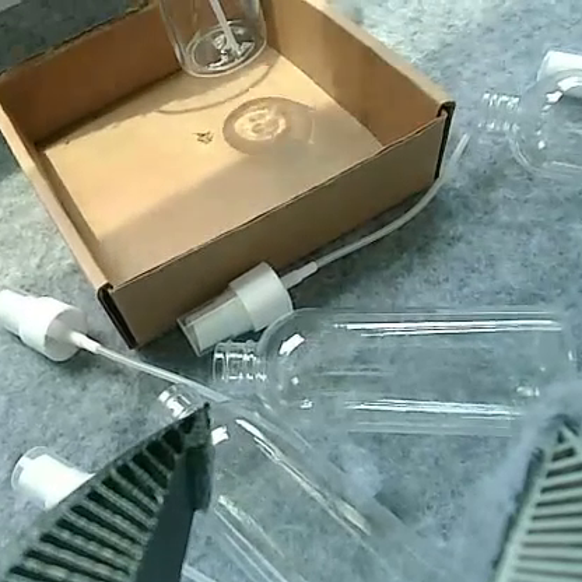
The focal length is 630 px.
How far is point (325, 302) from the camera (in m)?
0.253
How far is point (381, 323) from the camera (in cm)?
24.3
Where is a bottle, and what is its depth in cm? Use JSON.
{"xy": [448, 372], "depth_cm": 22.8}
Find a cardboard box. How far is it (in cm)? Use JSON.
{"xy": [175, 179], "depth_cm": 30.2}
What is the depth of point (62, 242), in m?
0.296
